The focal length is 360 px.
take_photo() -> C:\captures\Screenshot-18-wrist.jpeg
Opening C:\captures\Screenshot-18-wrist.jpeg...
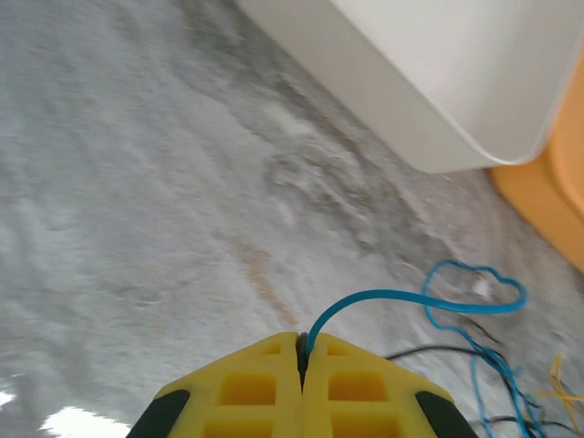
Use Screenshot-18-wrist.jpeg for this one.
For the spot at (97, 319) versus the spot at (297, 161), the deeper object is the spot at (297, 161).
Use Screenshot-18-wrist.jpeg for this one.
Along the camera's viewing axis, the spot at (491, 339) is 318 mm out.
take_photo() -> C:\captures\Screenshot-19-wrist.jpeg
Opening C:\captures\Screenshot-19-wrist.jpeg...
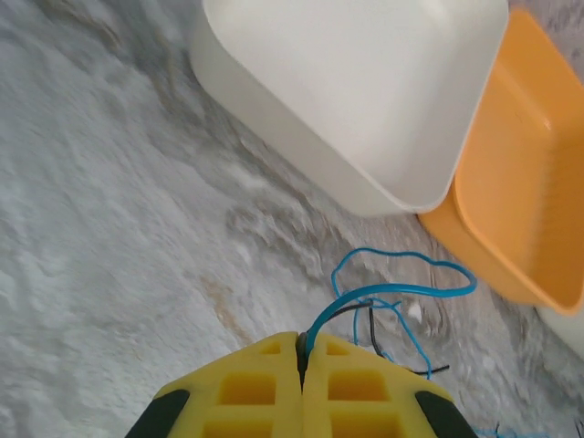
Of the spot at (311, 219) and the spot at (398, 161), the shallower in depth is the spot at (311, 219).
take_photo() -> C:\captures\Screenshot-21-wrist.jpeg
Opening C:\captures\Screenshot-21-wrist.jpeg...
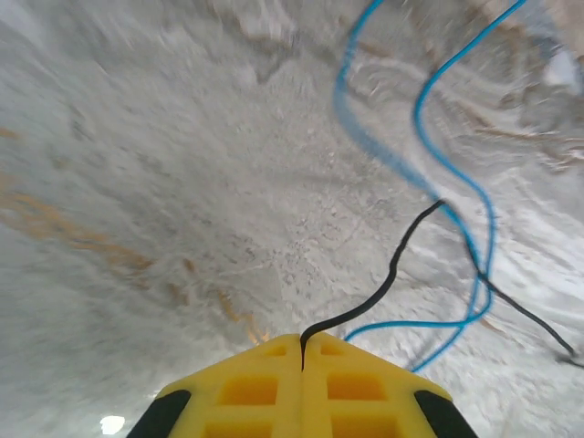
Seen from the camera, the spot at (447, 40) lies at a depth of 135 mm.
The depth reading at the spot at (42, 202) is 98 mm.
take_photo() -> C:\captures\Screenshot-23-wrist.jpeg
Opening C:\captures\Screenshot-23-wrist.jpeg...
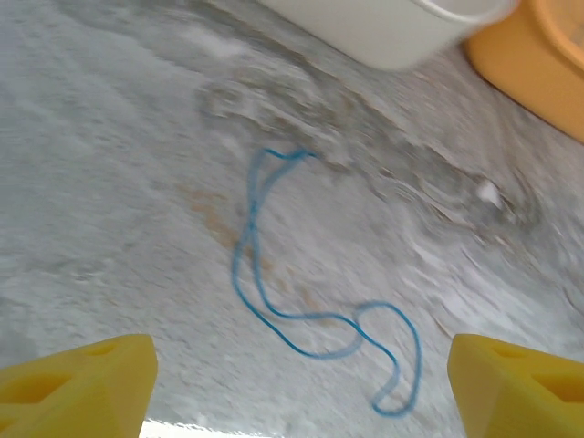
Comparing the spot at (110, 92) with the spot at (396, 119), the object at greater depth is the spot at (396, 119).
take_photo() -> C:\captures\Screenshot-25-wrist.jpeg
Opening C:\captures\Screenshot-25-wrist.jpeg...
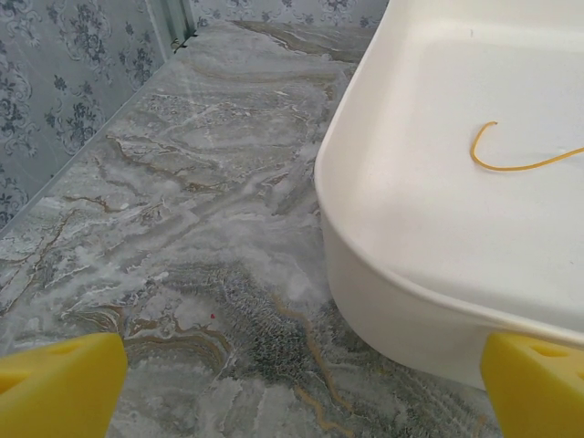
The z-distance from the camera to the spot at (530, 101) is 272 mm.
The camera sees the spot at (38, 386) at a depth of 66 mm.
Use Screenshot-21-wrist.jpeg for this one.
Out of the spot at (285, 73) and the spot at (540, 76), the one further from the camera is the spot at (540, 76).
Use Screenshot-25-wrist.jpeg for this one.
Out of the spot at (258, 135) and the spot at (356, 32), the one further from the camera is the spot at (356, 32).
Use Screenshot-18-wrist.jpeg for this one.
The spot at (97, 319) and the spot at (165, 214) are 68 mm apart.
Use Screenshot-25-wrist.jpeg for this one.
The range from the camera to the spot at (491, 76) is 299 mm.
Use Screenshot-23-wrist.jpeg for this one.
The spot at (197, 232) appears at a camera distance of 200 mm.
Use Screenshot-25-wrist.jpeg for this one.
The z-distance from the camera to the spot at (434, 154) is 238 mm.
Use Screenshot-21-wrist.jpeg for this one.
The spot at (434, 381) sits 143 mm from the camera.
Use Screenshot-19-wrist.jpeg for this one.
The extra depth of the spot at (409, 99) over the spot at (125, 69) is 151 mm.
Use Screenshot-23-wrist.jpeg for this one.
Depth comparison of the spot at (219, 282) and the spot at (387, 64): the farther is the spot at (387, 64).
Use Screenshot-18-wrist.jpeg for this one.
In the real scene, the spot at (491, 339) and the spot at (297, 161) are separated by 238 mm, point to point.
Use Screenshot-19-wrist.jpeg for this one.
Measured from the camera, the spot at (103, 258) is 246 mm away.
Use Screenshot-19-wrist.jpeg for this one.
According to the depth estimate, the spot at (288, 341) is 84 mm from the camera.
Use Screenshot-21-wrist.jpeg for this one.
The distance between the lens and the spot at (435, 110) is 135 mm.
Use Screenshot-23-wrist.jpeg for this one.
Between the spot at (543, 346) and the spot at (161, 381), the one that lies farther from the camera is the spot at (543, 346).
